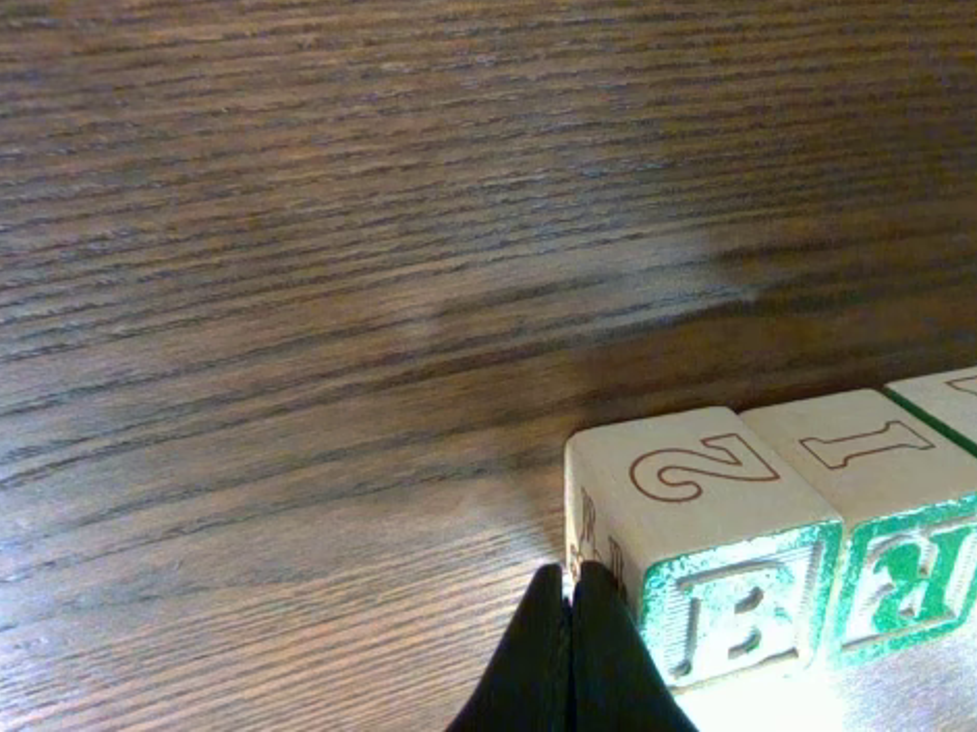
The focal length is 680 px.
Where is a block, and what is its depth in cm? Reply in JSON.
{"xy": [919, 500], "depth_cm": 9.5}
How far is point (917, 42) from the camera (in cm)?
10.2
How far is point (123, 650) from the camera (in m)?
0.09
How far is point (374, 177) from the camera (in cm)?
8.1
